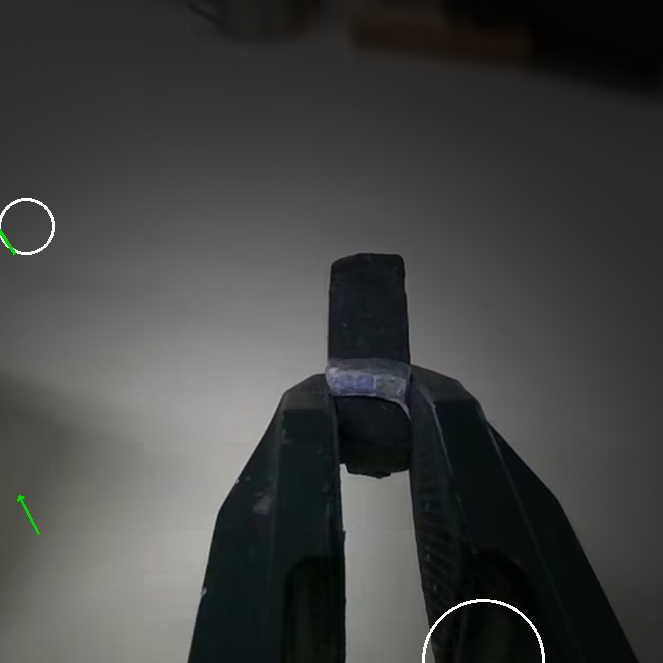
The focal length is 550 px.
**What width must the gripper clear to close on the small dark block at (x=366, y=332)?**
Around 0.014 m.

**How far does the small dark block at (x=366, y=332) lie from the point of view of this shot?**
Around 0.098 m.

